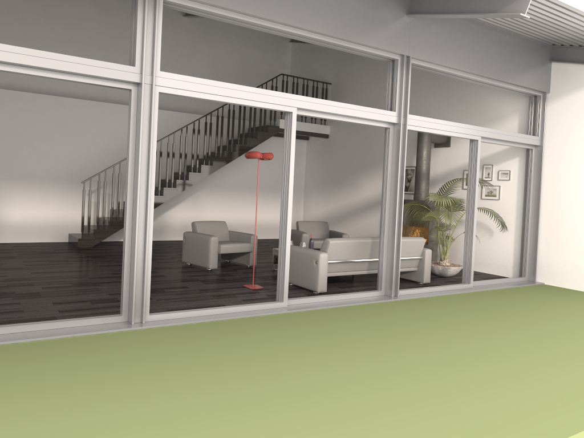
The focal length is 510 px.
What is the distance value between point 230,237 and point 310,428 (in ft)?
20.1

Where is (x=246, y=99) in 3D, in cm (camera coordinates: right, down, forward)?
(-47, -103, 519)

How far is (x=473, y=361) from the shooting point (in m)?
4.10

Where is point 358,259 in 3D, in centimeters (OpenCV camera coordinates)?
(90, 81, 683)

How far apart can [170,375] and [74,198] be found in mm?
8154

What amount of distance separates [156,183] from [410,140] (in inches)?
226

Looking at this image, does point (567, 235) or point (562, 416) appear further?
point (567, 235)

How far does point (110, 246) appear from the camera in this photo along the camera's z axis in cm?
1025

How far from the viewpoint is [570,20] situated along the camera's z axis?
19.8 feet

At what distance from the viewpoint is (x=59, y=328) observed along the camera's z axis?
172 inches

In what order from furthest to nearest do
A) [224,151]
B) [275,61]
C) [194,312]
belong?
1. [275,61]
2. [224,151]
3. [194,312]

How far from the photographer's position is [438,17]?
606 centimetres

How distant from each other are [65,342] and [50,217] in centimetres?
709

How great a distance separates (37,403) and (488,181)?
7294 mm

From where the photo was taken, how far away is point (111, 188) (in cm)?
1103

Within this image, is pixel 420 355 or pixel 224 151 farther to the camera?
pixel 224 151

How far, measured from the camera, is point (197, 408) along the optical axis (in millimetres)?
2983

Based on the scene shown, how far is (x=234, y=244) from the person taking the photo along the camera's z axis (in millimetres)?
8058

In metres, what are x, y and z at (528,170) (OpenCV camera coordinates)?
(3.86, -0.48, 8.23)

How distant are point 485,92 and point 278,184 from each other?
5935 mm

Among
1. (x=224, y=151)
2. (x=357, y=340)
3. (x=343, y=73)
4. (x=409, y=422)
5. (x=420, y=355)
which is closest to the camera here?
(x=409, y=422)

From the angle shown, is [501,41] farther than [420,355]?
Yes

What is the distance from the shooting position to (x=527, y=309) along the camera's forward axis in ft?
20.2
